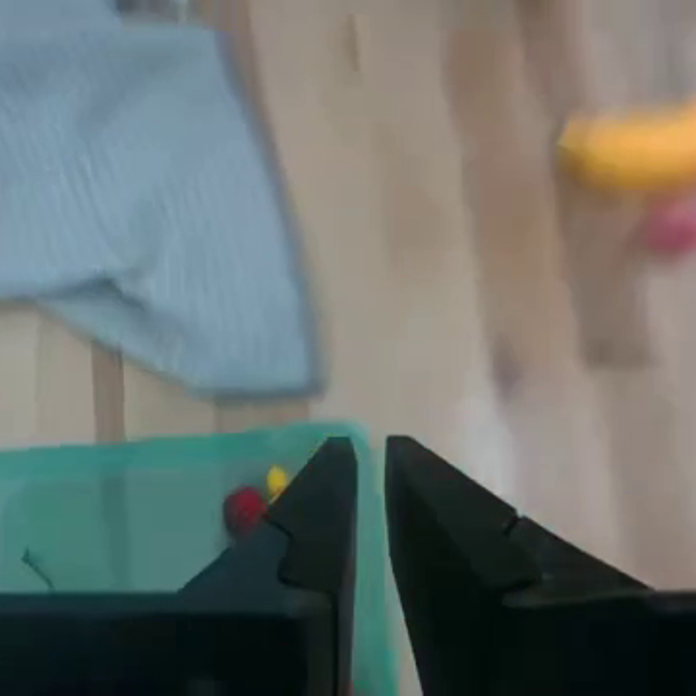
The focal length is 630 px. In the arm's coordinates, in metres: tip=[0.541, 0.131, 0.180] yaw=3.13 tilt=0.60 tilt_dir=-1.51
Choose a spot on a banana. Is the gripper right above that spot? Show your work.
Banana: pixel (658, 151)
Where the gripper would land: (351, 488)
Error right in the image ≈ 0.145 m
Error up in the image ≈ 0.153 m
Image right, in the arm's axes = (cos(yaw), sin(yaw)) = (cos(3.13), sin(3.13)) = (-1.000, 0.012)
Image up, in the arm's axes = (-sin(yaw), cos(yaw)) = (-0.012, -1.000)
Move = error right * image right + error up * image up = 0.145 * (-1.000, 0.012) + 0.153 * (-0.012, -1.000) = (-0.147, -0.151) m
New position = tip + move = (0.541, 0.131) + (-0.147, -0.151) = (0.394, -0.020) m
Distance to move = sqrt((-0.147)^2 + (-0.151)^2) = 0.211 m
Lined up (within 0.02 m)? 0.211 >= 0.02, so no
